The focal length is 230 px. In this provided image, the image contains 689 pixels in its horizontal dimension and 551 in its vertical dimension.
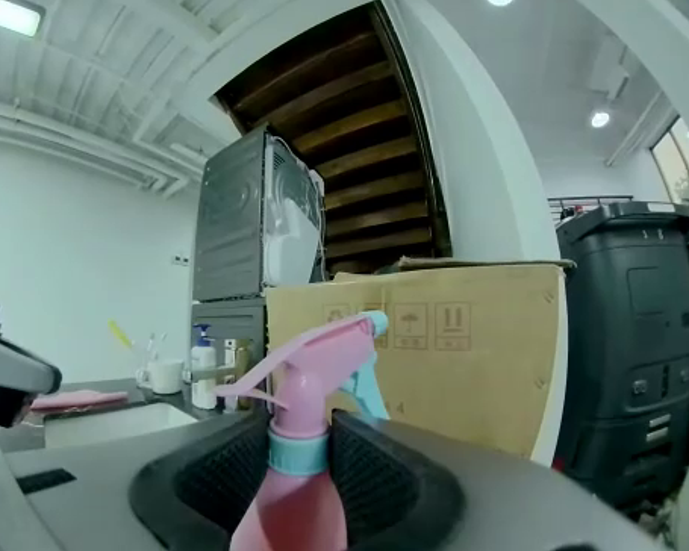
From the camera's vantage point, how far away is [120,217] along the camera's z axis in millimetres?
1612

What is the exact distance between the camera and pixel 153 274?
1.891 m

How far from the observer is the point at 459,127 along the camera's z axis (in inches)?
33.88

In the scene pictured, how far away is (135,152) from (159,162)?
261mm

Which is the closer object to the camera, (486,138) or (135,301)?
(486,138)

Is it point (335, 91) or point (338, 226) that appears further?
point (338, 226)

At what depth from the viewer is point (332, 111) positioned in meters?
1.506

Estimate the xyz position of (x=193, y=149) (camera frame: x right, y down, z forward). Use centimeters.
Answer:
(-134.1, -121.4, 169.7)

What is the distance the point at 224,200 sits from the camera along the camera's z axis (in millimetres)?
978

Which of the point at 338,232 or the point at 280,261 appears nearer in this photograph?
the point at 280,261

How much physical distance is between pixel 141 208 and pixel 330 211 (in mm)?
2020

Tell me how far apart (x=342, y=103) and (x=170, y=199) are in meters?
2.131

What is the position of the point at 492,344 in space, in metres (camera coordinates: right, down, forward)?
(0.211, 0.092, 0.296)

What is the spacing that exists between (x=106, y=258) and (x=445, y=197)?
3.256m

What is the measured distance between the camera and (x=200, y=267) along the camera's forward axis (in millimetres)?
983

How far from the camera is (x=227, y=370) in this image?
1.291 ft

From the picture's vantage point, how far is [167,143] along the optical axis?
161.8 cm

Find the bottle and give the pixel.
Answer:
[280,547]
